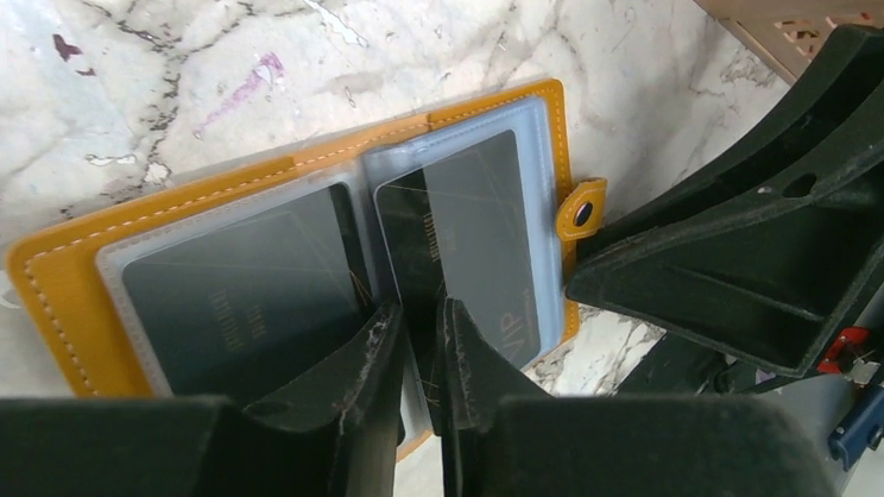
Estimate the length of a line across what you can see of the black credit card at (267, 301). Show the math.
True size ≈ 5.3 cm
Opposite edges: (151, 345), (364, 266)
Size in the image = √((364 - 151)² + (345 - 266)²) = 227 px
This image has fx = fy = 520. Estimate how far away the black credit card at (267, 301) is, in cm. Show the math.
Distance from the camera = focal length · true size / size in the image = 520 · 5.3 / 227 = 12.1 cm
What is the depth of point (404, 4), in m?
0.14
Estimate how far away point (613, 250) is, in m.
0.18
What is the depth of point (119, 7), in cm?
10.0
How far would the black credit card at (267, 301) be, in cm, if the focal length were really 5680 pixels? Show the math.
Distance from the camera = focal length · true size / size in the image = 5680 · 5.3 / 227 = 132.6 cm
